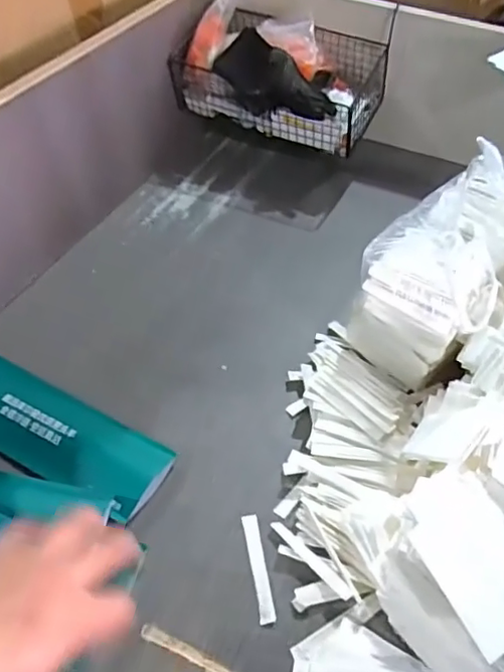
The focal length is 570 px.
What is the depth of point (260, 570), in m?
0.488
